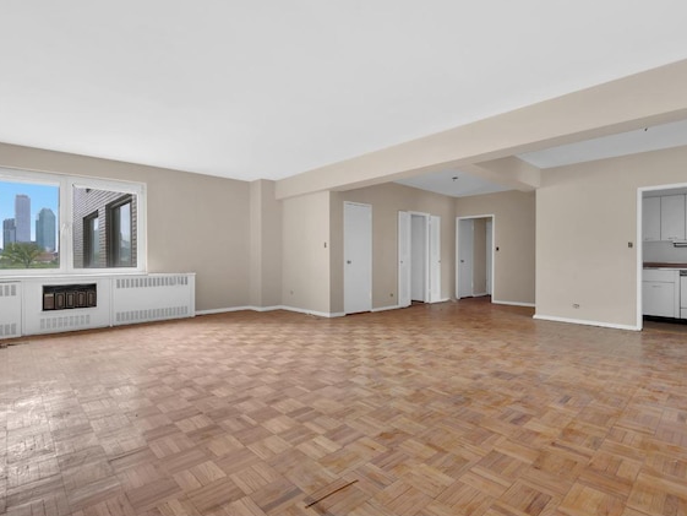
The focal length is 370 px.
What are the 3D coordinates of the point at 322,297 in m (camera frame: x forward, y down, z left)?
(6.66, 0.71, 0.37)

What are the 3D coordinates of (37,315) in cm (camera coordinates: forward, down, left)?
(497, 77, 410)

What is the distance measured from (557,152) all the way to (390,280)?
3.71 metres

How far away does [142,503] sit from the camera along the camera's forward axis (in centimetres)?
158

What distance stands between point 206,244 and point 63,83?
151 inches

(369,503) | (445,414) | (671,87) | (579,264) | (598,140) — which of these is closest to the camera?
(369,503)

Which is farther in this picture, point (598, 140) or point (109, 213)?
point (109, 213)

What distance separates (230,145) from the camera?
5.04m

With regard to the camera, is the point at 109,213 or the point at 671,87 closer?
the point at 671,87

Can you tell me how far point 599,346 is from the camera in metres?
4.34

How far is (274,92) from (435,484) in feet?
10.8

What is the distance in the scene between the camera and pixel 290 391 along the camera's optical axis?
2.88m

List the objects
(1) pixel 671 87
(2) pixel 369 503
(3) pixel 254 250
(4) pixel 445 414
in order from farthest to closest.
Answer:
(3) pixel 254 250
(1) pixel 671 87
(4) pixel 445 414
(2) pixel 369 503

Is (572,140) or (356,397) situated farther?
(572,140)

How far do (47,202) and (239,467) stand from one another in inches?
220

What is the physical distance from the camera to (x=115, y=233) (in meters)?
6.07

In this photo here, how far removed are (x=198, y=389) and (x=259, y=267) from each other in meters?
4.41

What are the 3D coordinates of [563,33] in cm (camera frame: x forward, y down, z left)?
(251, -152, -150)

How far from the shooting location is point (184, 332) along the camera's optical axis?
5.16 m

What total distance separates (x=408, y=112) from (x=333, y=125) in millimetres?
896

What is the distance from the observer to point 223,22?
7.90ft

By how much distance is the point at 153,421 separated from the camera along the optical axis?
238 centimetres

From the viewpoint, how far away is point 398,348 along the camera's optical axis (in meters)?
4.24
